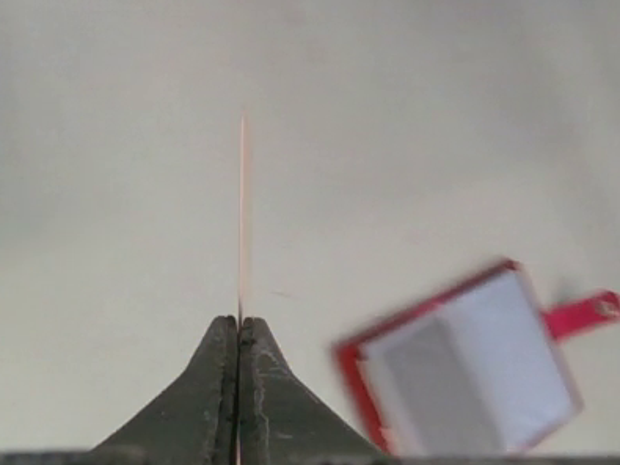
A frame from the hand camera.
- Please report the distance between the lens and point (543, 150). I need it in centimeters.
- 50.8 cm
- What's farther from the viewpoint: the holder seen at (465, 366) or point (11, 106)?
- the holder seen at (465, 366)
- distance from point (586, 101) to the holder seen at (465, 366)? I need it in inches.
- 10.7 in
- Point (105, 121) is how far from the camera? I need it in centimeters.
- 33.0 cm
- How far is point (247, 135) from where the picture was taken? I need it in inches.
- 14.7 in
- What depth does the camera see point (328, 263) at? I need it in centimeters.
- 37.8 cm
